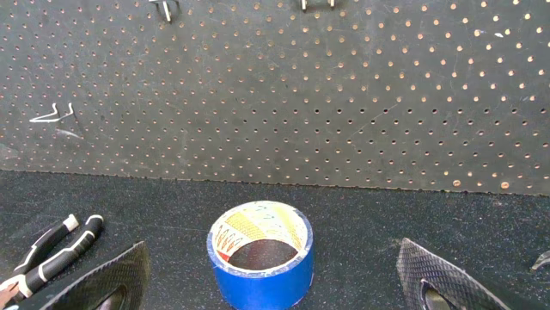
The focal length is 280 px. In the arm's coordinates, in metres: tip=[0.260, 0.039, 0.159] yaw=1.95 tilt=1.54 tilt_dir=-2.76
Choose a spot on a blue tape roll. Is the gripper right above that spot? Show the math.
Blue tape roll: pixel (270, 288)
Going straight down, the gripper lands: below the image
Offset right in the image ≈ -0.013 m
Offset up in the image ≈ 0.063 m
Image right, in the arm's axes = (cos(yaw), sin(yaw)) = (cos(1.95), sin(1.95)) = (-0.370, 0.929)
Image up, in the arm's axes = (-sin(yaw), cos(yaw)) = (-0.929, -0.370)
Move = offset right * image right + offset up * image up = -0.013 * (-0.370, 0.929) + 0.063 * (-0.929, -0.370) = (-0.054, -0.035) m
New position = tip + move = (0.260, 0.039) + (-0.054, -0.035) = (0.206, 0.004) m
Length of the move = sqrt((-0.054)^2 + (-0.035)^2) = 0.064 m
Lined up (within 0.02 m)? 0.064 >= 0.02, so no
